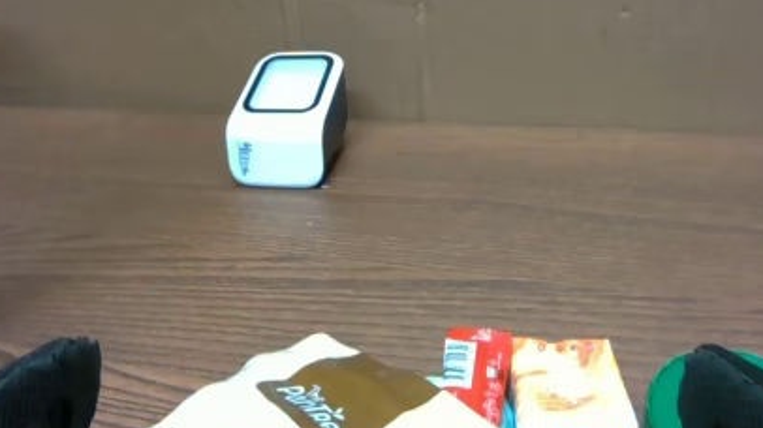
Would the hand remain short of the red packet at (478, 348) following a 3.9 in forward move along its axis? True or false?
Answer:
True
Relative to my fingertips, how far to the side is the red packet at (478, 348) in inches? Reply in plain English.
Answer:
Should be 1.7 in right.
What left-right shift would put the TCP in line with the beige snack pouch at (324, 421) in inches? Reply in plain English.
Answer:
It comes to 1.2 in left.
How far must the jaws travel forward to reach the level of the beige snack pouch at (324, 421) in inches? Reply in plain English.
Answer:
4.9 in ahead.
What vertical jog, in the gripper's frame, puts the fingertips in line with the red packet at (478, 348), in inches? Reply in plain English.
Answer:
Go 5.8 in down.
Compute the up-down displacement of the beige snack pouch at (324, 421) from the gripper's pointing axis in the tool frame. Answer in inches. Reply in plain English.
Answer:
Estimate: 6.0 in down.
